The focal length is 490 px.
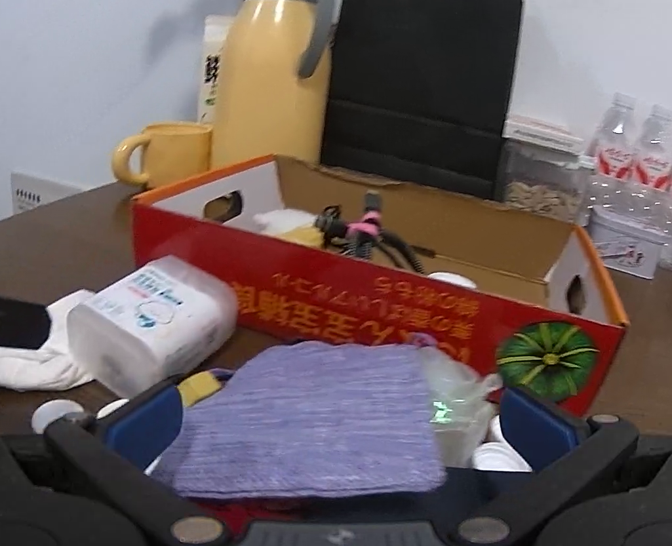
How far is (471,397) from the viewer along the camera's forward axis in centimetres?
19.7

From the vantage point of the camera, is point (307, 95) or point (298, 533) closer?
point (298, 533)

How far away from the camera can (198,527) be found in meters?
0.057

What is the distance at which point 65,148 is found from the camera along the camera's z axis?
103.1 cm

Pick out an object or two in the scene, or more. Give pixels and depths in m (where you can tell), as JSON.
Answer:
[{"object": "black cable", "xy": [360, 234]}, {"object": "red cardboard box", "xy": [407, 303], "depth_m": 0.273}, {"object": "crumpled clear bag", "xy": [456, 389]}, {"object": "clear plastic tissue pack", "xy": [151, 316]}, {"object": "purple knitted pouch", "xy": [315, 415], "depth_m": 0.172}, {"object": "white cloth", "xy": [27, 362], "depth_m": 0.232}]

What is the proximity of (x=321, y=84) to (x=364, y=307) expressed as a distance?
0.366 metres

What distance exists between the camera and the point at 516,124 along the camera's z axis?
0.528m

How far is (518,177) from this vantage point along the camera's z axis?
58.3 cm

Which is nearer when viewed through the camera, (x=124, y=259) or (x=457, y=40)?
(x=124, y=259)

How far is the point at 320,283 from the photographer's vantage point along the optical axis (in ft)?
0.944

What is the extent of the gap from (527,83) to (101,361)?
660 mm

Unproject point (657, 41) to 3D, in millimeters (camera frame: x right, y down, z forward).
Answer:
(468, -338, 538)

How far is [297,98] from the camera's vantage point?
537 mm

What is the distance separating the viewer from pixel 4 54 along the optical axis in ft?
3.359

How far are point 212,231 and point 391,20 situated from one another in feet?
1.483

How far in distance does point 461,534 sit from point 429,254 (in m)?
0.442

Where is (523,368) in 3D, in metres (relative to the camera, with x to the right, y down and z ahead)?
(0.108, 0.055, 0.262)

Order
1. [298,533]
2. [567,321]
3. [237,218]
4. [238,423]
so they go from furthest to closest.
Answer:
1. [237,218]
2. [567,321]
3. [238,423]
4. [298,533]
